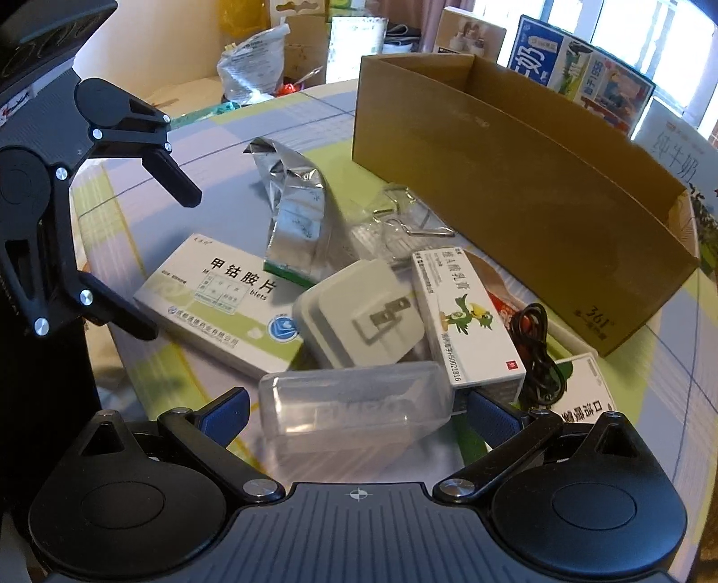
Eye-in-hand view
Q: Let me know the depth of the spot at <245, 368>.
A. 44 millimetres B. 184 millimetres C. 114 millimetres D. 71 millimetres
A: B
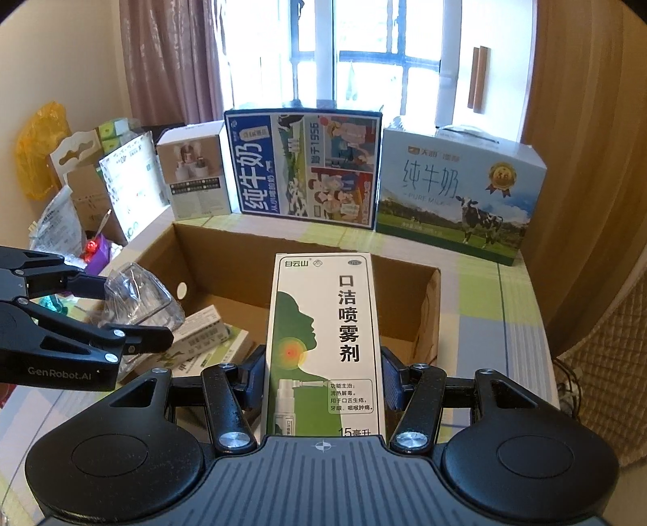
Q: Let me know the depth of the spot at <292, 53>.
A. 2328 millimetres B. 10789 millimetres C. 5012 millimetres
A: A
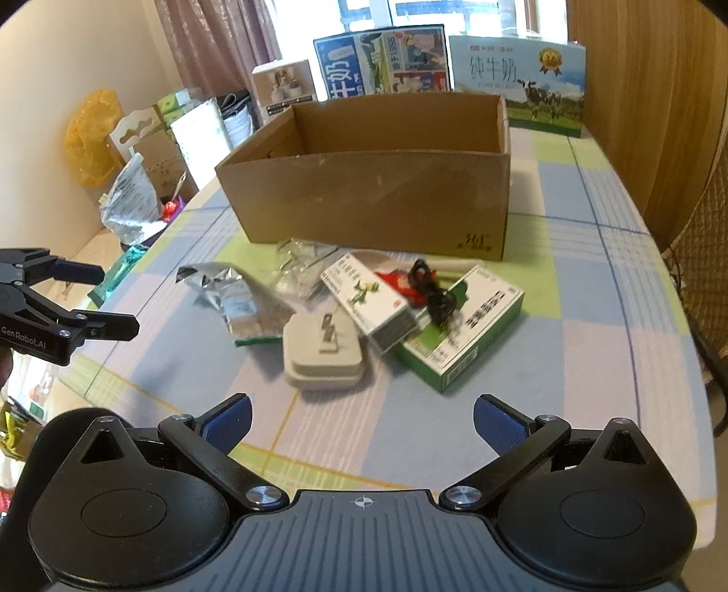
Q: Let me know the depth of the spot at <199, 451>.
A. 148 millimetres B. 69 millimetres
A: B
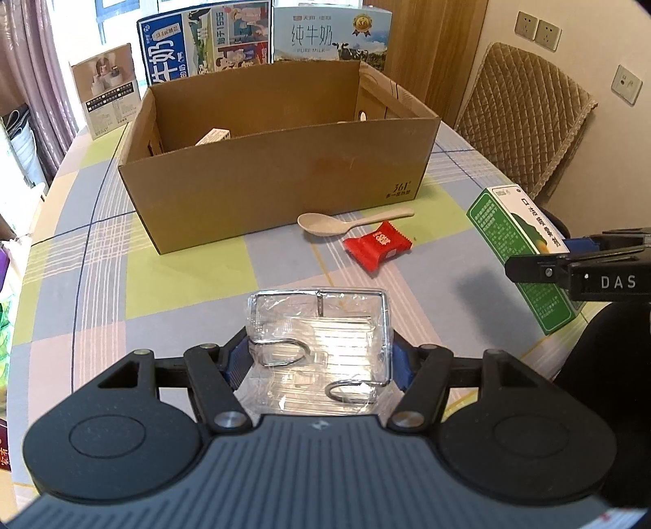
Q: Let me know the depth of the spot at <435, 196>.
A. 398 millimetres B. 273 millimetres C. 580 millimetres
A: A
